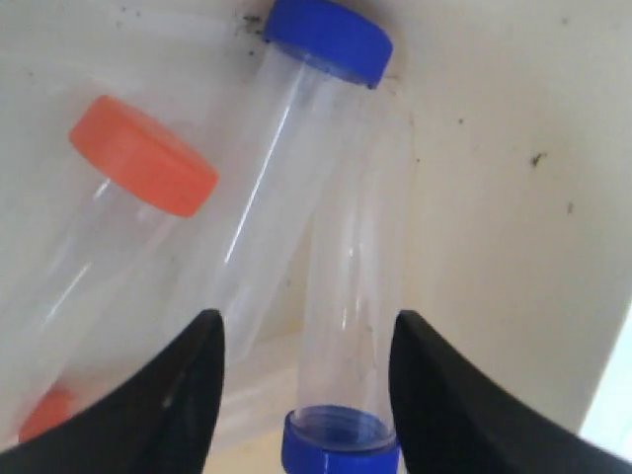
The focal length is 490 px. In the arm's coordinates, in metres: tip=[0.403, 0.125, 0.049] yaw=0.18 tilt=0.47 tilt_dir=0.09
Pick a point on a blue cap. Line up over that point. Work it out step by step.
Blue cap: pixel (319, 32)
Going straight down, the gripper lands at: (243, 259)
Offset right in the image ≈ 0.015 m
Offset up in the image ≈ 0.071 m
Image right, in the arm's axes = (cos(yaw), sin(yaw)) = (cos(0.18), sin(0.18)) = (0.984, 0.179)
Image up, in the arm's axes = (-sin(yaw), cos(yaw)) = (-0.179, 0.984)
Move = offset right × image right + offset up × image up = 0.015 × (0.984, 0.179) + 0.071 × (-0.179, 0.984) = (0.002, 0.073) m
New position = tip + move = (0.403, 0.125) + (0.002, 0.073) = (0.405, 0.198) m
Distance to move = √(0.002² + 0.073²) = 0.073 m
Already lined up (within 0.02 m)? 0.073 ≥ 0.02, so no
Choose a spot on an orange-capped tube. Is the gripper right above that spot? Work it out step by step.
Orange-capped tube: pixel (117, 197)
Going straight down, the gripper lands at: (243, 259)
Offset right in the image ≈ -0.035 m
Offset up in the image ≈ 0.028 m
Image right, in the arm's axes = (cos(yaw), sin(yaw)) = (cos(0.18), sin(0.18)) = (0.984, 0.179)
Image up, in the arm's axes = (-sin(yaw), cos(yaw)) = (-0.179, 0.984)
Move = offset right × image right + offset up × image up = -0.035 × (0.984, 0.179) + 0.028 × (-0.179, 0.984) = (-0.039, 0.021) m
New position = tip + move = (0.403, 0.125) + (-0.039, 0.021) = (0.364, 0.146) m
Distance to move = √((-0.039)² + 0.021²) = 0.044 m
Lined up (within 0.02 m)? 0.044 ≥ 0.02, so no
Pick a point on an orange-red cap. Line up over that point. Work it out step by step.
Orange-red cap: pixel (119, 138)
Going straight down, the gripper lands at: (243, 259)
Offset right in the image ≈ -0.035 m
Offset up in the image ≈ 0.049 m
Image right, in the arm's axes = (cos(yaw), sin(yaw)) = (cos(0.18), sin(0.18)) = (0.984, 0.179)
Image up, in the arm's axes = (-sin(yaw), cos(yaw)) = (-0.179, 0.984)
Move = offset right × image right + offset up × image up = -0.035 × (0.984, 0.179) + 0.049 × (-0.179, 0.984) = (-0.043, 0.042) m
New position = tip + move = (0.403, 0.125) + (-0.043, 0.042) = (0.360, 0.167) m
Distance to move = √((-0.043)² + 0.042²) = 0.060 m
Already lined up (within 0.02 m)? 0.060 ≥ 0.02, so no
